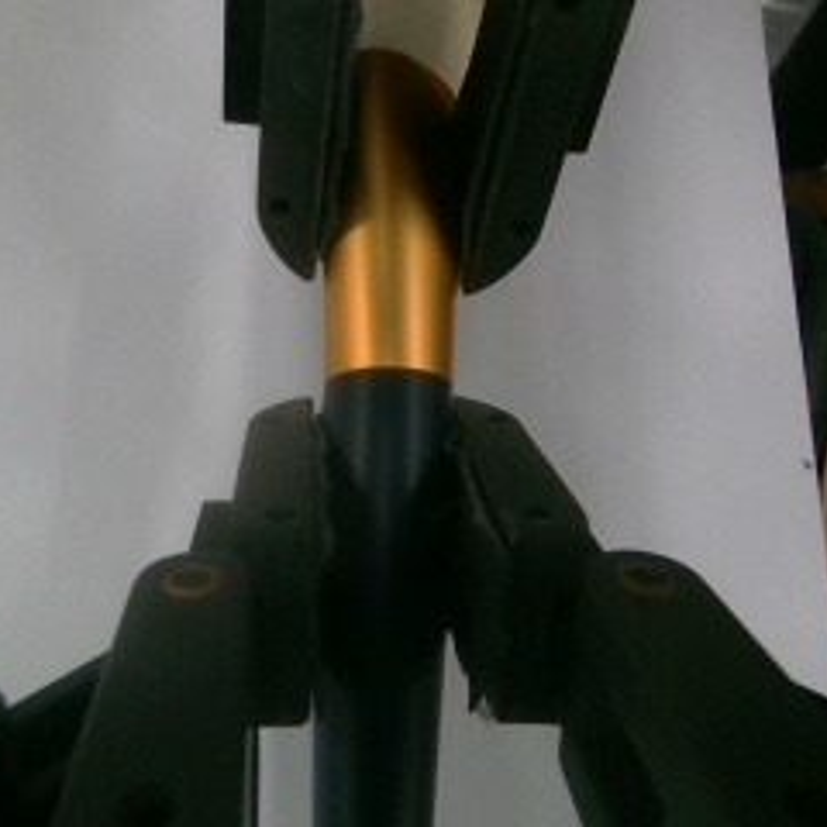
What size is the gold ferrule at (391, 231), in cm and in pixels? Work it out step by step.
Real size ≈ 3.9 cm
Endpoints: (391, 53), (391, 366)
Size in pixels = 366 − 53 = 313 px
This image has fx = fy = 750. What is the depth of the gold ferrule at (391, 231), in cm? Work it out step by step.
Distance = focal length × real size / size in pixels = 750 × 3.9 / 313 = 9.3 cm
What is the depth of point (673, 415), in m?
0.177
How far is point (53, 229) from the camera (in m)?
0.164
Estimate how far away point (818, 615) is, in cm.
16.7
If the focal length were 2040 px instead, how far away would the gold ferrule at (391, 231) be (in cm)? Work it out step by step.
Distance = focal length × real size / size in pixels = 2040 × 3.9 / 313 = 25.4 cm
